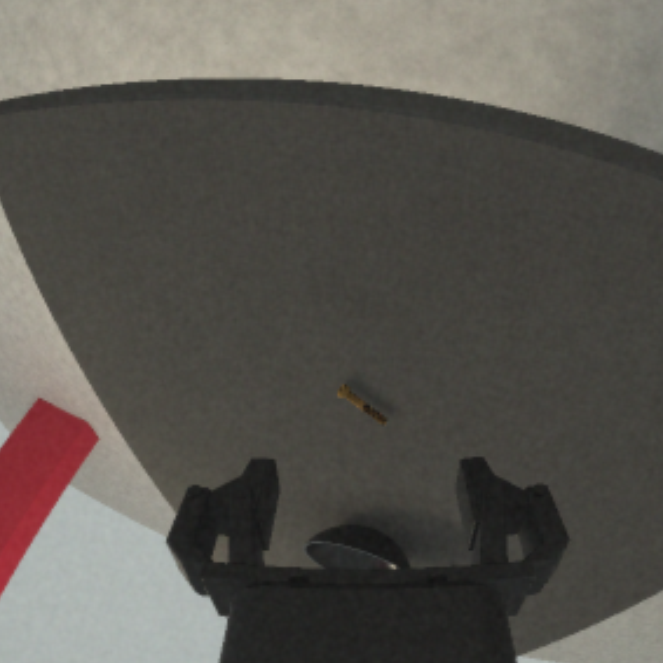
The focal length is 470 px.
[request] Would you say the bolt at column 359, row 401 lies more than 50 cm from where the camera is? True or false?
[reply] false
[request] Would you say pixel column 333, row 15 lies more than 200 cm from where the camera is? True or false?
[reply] false
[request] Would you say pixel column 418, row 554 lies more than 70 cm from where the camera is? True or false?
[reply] false
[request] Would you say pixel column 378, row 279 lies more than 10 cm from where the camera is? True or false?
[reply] true
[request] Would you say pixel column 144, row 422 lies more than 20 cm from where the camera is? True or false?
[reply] true
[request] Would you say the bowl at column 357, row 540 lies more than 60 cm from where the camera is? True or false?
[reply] false
